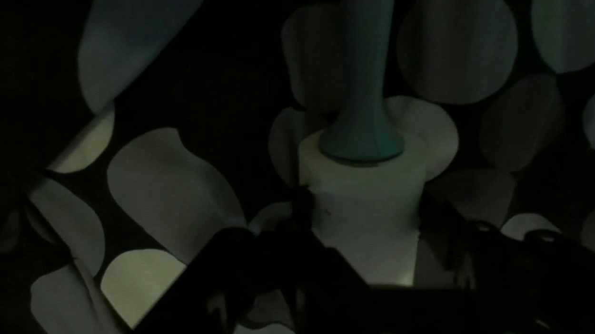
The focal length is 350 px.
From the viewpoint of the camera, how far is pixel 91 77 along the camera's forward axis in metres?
0.133

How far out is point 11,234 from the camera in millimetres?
208

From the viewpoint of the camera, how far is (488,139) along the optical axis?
185mm

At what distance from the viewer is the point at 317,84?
0.568 feet

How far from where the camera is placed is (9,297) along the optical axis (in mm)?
229

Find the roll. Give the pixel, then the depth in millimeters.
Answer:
(368,238), 151 millimeters

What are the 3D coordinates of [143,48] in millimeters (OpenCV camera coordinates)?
(-61, -47, 139)

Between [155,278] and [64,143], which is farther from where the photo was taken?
[155,278]

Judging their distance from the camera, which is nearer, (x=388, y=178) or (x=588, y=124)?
(x=388, y=178)

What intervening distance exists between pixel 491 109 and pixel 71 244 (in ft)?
0.823

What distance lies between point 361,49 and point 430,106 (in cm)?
5.7

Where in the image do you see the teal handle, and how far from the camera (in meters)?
[363, 91], 0.148 meters

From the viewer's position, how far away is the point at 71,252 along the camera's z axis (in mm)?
215

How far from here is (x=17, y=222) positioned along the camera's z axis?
0.204 metres

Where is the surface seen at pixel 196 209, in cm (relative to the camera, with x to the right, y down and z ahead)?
(-5.8, 2.4, 20.0)

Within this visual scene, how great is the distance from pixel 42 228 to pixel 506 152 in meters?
0.268

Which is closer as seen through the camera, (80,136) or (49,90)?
(49,90)

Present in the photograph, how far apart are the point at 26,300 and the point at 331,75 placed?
0.243 m

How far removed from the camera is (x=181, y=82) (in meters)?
0.172
